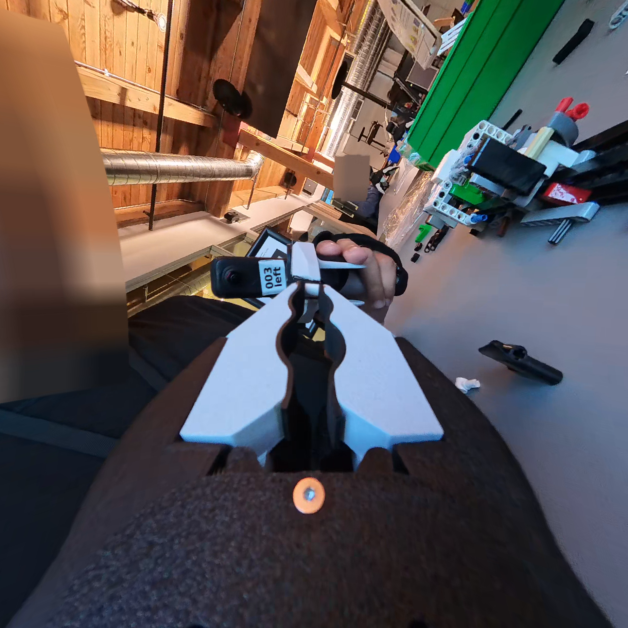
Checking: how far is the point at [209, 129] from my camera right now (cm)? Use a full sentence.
From the lens, the point at [209, 129] is about 365.6 cm away.
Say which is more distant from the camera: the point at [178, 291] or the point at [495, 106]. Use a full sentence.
Out of the point at [178, 291] and the point at [495, 106], the one further from the camera is the point at [178, 291].
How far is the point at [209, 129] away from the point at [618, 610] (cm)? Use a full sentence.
The estimated distance from the point at [618, 610] to the point at [209, 129] is 471.2 cm.
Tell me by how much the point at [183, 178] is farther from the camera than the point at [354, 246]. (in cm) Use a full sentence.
Subtracting the depth of the point at [354, 246] from that of the point at [183, 178] gives 247.0 cm.
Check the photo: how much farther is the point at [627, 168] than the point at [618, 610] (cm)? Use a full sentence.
The depth offset of the point at [627, 168] relative to the point at [618, 610] is 5.0 cm.
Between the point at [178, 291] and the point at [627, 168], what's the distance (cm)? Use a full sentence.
The vector from the point at [178, 291] to the point at [627, 168] has a length of 392.8 cm.
